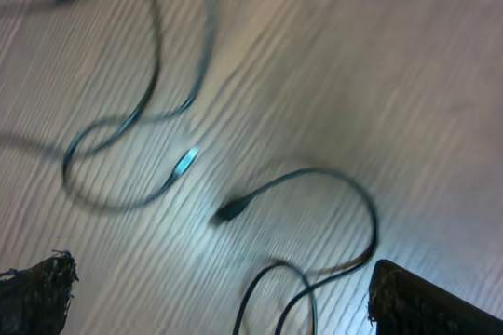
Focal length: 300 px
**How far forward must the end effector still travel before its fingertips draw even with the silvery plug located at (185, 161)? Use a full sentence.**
The along-axis distance from the fingertips to the silvery plug located at (185, 161) works out to 20.1 centimetres.

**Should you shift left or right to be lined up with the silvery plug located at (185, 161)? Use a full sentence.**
With the gripper as reference, the silvery plug located at (185, 161) sits to the left.

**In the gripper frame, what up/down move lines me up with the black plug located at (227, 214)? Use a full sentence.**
The gripper's vertical error to the black plug located at (227, 214), expressed in its own frame, is 9.5 centimetres down.

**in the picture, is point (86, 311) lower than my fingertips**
Yes.

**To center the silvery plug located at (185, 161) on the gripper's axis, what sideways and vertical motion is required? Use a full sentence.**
The in-plane displacement from the gripper axis to the silvery plug located at (185, 161) amounts to 4.0 centimetres left and 4.8 centimetres down.

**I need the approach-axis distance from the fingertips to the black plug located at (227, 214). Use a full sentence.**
Along the gripper's pointing direction, the black plug located at (227, 214) lies ahead of the fingertips by 17.9 centimetres.

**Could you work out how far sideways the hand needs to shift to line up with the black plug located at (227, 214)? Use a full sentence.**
Measured sideways from the fingers, the position of the black plug located at (227, 214) is 0.2 centimetres right.

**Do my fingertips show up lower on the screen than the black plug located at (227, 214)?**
Yes.

